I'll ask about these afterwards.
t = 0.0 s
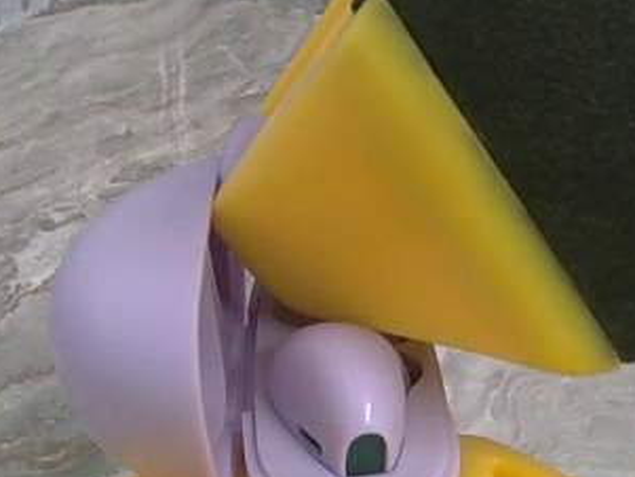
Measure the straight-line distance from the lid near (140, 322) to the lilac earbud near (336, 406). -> approx. 1.9 cm
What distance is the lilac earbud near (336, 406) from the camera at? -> approx. 7.3 cm
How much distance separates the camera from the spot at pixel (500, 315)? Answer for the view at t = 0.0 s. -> approx. 6.2 cm
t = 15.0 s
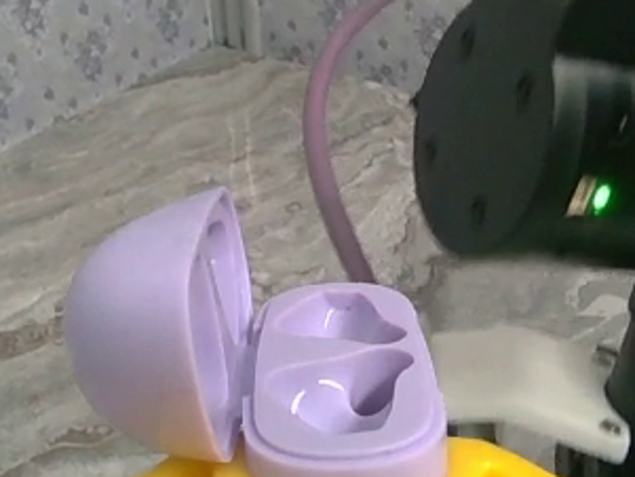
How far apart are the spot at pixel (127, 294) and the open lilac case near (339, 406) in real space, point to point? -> approx. 2.2 cm
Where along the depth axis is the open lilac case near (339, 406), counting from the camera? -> approx. 7.8 cm
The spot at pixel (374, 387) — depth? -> approx. 8.1 cm
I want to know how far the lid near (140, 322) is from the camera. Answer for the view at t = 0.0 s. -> approx. 6.4 cm
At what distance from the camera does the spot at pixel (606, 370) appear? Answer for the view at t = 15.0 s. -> approx. 21.8 cm
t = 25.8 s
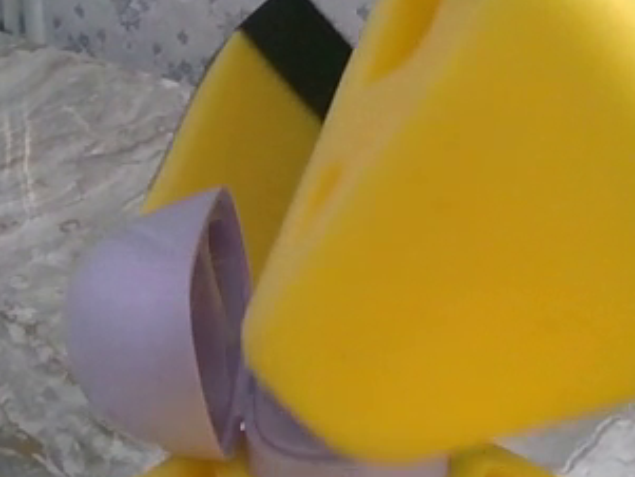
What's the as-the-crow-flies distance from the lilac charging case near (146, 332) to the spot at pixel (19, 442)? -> approx. 34.3 cm
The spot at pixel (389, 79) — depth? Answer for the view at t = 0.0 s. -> approx. 5.5 cm
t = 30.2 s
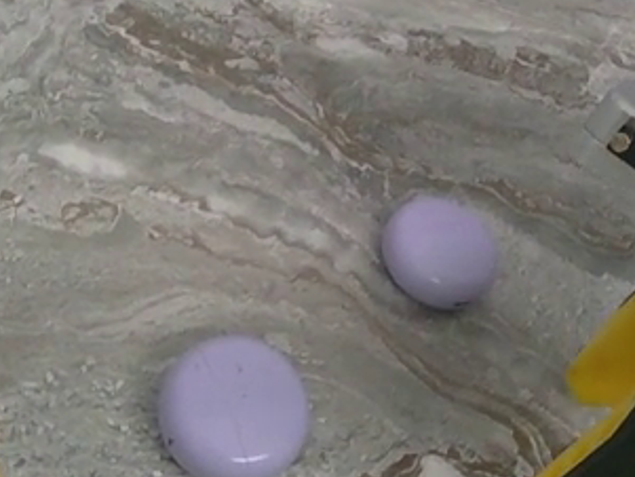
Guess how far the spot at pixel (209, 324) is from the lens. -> approx. 30.1 cm
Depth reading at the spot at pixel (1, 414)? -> approx. 25.7 cm
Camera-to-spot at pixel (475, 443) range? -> approx. 31.3 cm
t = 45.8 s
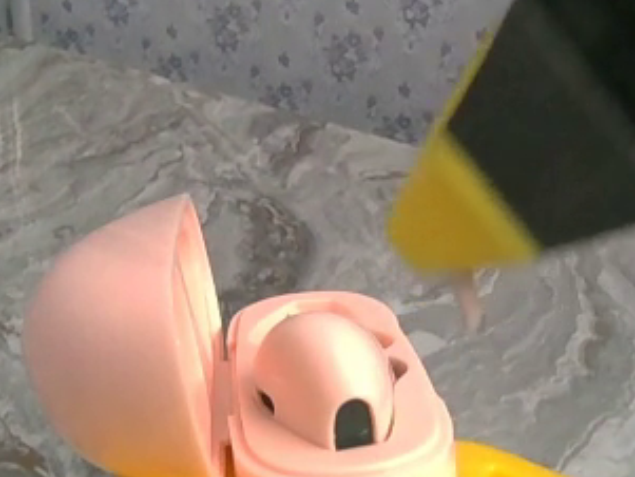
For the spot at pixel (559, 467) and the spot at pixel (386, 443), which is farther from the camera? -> the spot at pixel (559, 467)
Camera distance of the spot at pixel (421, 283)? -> approx. 52.9 cm
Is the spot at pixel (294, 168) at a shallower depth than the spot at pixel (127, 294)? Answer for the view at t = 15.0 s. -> no
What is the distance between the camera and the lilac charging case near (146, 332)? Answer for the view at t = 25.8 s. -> approx. 7.3 cm
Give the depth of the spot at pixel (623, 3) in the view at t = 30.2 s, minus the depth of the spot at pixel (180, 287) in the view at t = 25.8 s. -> 46.8 cm
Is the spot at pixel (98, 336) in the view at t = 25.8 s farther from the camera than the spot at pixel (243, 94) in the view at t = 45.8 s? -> no
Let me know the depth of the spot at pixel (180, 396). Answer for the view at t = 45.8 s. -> approx. 7.3 cm
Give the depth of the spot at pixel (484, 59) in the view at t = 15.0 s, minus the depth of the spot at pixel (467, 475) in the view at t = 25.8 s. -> 8.8 cm
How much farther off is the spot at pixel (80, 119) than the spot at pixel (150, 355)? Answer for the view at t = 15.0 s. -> approx. 67.4 cm
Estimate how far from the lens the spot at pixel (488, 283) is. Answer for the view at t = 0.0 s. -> approx. 6.1 cm
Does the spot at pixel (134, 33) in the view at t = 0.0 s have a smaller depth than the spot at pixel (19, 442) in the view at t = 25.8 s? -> no
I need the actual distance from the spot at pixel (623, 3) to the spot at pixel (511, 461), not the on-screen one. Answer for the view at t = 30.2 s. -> approx. 35.6 cm
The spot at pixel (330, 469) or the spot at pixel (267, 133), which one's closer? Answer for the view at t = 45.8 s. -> the spot at pixel (330, 469)
